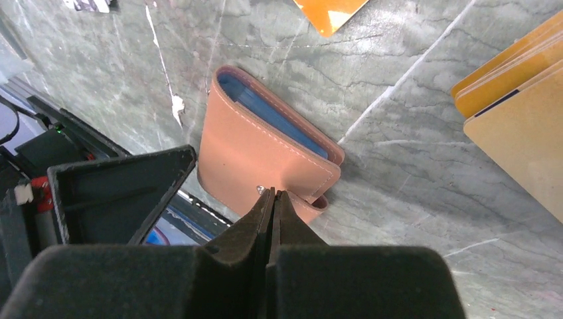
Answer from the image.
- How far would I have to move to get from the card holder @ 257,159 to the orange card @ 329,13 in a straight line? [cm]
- I get 7.4 cm.
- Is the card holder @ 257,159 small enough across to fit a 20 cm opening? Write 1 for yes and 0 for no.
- 1
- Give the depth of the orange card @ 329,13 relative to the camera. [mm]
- Depth: 94 mm.
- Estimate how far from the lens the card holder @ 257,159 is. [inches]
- 5.6 in.
